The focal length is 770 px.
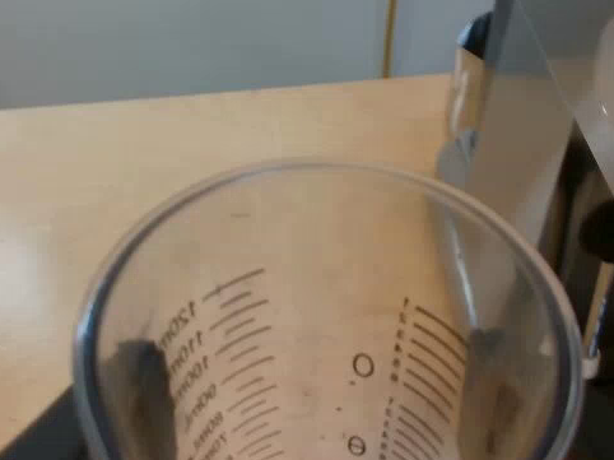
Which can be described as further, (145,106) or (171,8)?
(171,8)

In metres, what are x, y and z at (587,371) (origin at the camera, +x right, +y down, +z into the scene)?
(0.137, 0.069, 0.383)

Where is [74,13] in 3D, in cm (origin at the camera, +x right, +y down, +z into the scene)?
(-33.3, -31.0, 110.3)

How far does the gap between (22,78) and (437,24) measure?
0.638 meters

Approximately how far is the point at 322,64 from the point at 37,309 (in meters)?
0.769

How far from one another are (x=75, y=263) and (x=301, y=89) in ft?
0.817

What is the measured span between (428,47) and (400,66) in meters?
0.053

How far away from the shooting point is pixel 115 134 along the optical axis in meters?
0.645

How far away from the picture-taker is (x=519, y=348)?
0.327 feet

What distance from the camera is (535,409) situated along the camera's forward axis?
90mm

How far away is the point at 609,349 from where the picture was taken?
0.425m

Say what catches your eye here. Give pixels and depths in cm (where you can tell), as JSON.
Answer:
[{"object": "table", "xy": [129, 166], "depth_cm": 61.8}, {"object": "measuring glass", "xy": [256, 278]}]

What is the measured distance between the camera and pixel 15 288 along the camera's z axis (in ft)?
1.773

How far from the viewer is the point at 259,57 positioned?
118.0 cm

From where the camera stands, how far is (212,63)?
1181mm

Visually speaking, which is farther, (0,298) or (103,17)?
(103,17)

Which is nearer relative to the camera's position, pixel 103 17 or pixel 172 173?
pixel 172 173

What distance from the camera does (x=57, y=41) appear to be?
1.135 meters
